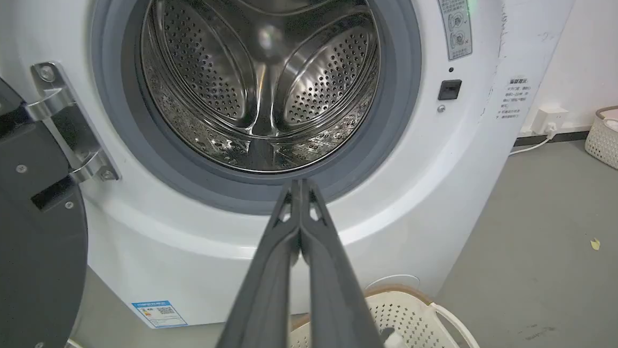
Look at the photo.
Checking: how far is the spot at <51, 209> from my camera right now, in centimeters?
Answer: ~24.7 centimeters
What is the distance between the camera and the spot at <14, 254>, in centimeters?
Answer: ~22.4 centimeters
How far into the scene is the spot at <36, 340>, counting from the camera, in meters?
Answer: ~0.255 meters
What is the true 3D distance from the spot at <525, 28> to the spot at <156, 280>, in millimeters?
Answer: ~589 millimeters
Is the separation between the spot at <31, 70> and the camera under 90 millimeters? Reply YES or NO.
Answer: NO
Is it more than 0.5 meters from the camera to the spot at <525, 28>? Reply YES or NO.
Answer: NO
